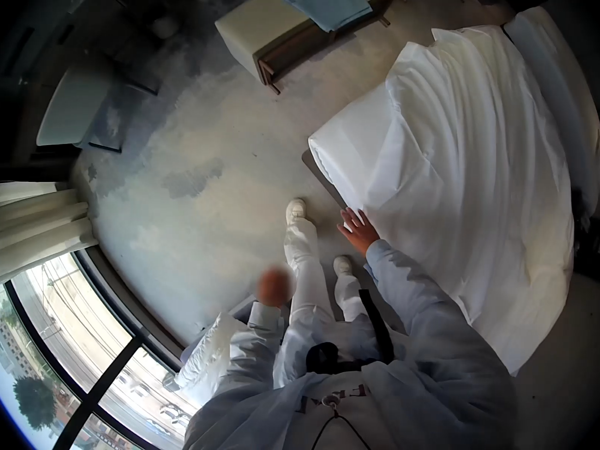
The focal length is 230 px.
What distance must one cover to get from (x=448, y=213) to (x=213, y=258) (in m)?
1.264

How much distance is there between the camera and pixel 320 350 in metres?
0.442

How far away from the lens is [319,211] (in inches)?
50.57

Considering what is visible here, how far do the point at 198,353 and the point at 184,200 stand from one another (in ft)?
2.883

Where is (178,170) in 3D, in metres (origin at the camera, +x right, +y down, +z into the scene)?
(-0.735, -0.324, 1.225)

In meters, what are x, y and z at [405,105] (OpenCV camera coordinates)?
(0.326, -0.369, 0.587)

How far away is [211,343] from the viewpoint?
78.1cm

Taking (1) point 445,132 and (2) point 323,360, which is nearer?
(2) point 323,360

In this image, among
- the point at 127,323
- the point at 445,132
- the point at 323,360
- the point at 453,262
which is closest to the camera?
the point at 323,360

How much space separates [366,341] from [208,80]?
145.4cm

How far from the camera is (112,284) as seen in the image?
1.240m

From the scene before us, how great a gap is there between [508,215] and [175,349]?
6.923 ft

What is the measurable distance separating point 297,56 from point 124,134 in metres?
1.186

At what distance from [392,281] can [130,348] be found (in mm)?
1813

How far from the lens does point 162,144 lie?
1.160 m

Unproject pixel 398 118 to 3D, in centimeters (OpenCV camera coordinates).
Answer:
(27.7, -29.8, 55.4)

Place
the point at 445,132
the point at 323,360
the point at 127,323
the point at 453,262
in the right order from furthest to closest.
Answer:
1. the point at 127,323
2. the point at 453,262
3. the point at 445,132
4. the point at 323,360

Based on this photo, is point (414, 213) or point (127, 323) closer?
point (414, 213)

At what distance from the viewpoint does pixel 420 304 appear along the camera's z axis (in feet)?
1.075

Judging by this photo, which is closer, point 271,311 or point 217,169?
point 271,311

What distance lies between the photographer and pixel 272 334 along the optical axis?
44.5 centimetres

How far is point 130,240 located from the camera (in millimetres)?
1280

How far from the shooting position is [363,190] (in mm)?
670
